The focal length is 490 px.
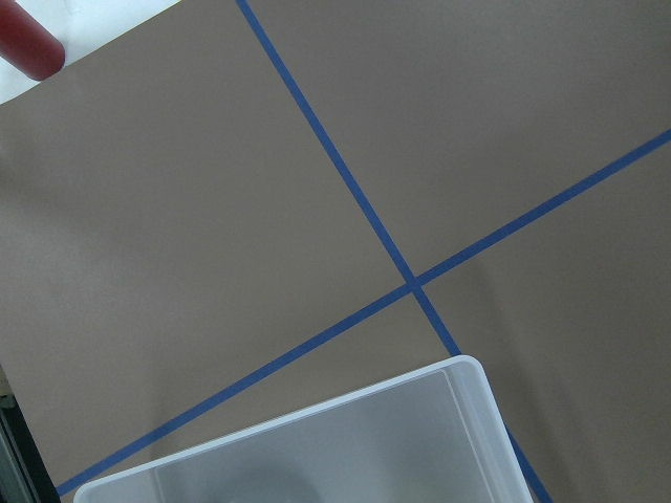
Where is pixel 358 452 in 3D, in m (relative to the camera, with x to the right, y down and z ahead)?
(0.020, 0.183, 0.451)

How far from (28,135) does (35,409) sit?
0.295 metres

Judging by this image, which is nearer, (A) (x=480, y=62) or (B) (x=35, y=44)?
(A) (x=480, y=62)

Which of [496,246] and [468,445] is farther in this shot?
[496,246]

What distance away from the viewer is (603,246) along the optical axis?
18.18 inches

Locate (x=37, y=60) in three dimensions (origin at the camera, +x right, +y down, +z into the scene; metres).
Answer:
(-0.383, -0.249, 0.621)

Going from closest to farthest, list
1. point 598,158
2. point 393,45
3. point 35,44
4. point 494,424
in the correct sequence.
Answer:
point 494,424
point 598,158
point 393,45
point 35,44

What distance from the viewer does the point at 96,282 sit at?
0.504 metres

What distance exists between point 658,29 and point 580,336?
0.323 m

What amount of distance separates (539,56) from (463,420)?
0.371 meters

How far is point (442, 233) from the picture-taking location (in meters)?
0.478

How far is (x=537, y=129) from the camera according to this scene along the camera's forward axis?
48.6 centimetres

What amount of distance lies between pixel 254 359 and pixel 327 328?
7.8cm

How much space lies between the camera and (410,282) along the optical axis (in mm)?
474

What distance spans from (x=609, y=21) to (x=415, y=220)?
11.35 inches

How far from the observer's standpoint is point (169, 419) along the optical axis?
0.475 m

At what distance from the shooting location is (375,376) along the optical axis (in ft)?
1.518

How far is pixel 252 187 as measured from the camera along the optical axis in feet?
1.656

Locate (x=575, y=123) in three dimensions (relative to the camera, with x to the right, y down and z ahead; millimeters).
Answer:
(237, -130, 483)

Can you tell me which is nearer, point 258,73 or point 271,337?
point 271,337

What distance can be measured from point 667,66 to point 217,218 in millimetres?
478

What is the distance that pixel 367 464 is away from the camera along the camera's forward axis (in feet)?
1.472

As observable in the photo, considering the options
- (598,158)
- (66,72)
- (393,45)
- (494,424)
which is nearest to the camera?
(494,424)
